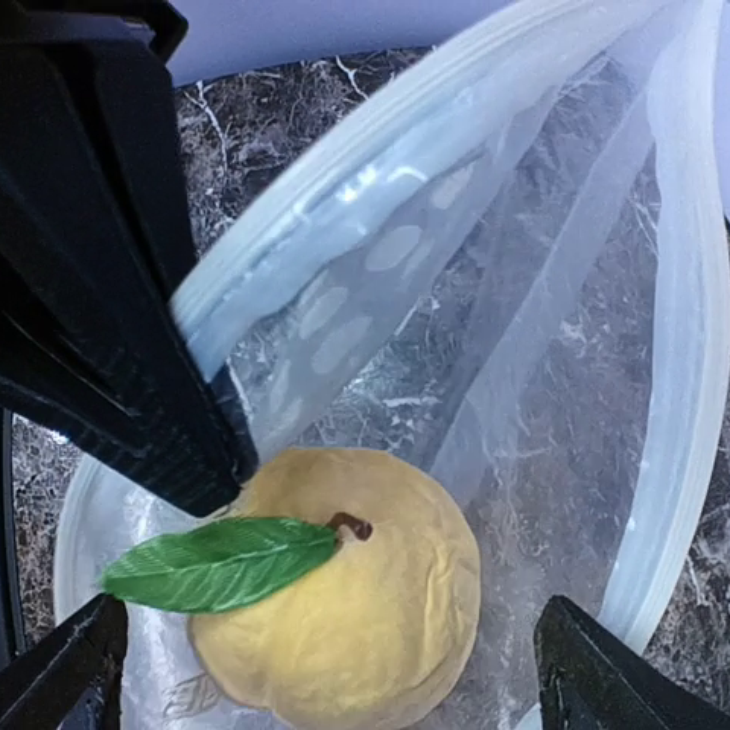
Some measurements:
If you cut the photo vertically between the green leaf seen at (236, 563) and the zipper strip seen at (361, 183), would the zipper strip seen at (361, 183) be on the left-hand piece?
no
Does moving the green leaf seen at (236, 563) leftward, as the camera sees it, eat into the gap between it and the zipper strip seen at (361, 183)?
no
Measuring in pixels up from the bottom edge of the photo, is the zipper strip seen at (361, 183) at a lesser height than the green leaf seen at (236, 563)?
no
